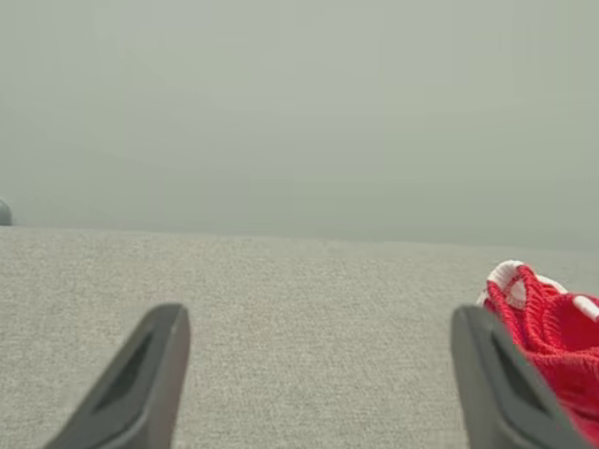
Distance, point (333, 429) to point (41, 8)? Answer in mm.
513 mm
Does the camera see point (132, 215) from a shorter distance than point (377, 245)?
no
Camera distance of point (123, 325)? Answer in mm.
313 mm
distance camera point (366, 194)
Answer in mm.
762 mm
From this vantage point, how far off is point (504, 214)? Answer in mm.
809 mm
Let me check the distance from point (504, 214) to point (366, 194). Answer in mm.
180 mm
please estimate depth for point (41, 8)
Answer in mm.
617 mm
